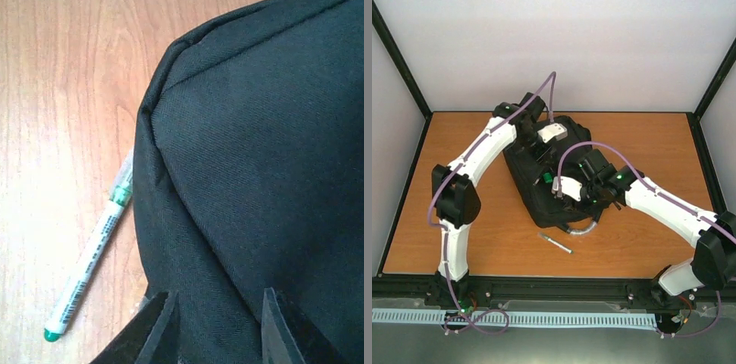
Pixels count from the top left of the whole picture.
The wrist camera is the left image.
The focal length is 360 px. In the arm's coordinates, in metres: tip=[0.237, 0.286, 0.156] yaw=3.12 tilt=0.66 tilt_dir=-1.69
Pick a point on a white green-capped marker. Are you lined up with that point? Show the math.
White green-capped marker: pixel (93, 256)
Spot straight below the gripper: (212, 293)
Gap right in the image ~ -0.071 m
Gap up in the image ~ 0.014 m
Image right, in the arm's axes = (cos(yaw), sin(yaw)) = (cos(3.12), sin(3.12)) = (-1.000, 0.022)
Image up, in the arm's axes = (-sin(yaw), cos(yaw)) = (-0.022, -1.000)
Move = gap right * image right + gap up * image up = -0.071 * (-1.000, 0.022) + 0.014 * (-0.022, -1.000) = (0.071, -0.016) m
Goal = tip + move = (0.237, 0.286) + (0.071, -0.016) = (0.308, 0.270) m
Distance to move = sqrt(0.071**2 + (-0.016)**2) = 0.073 m
Lined up (within 0.02 m)? 0.073 >= 0.02, so no
